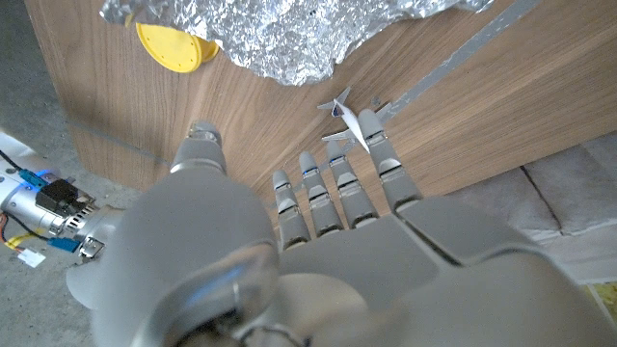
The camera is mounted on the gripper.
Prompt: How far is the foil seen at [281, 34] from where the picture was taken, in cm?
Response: 25.0 cm

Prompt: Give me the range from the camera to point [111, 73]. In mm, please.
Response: 339 mm

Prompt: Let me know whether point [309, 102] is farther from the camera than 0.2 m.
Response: yes

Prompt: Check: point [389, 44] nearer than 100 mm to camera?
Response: no

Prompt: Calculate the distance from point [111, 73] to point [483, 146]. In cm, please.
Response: 61.9 cm

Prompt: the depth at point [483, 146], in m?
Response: 0.365 m

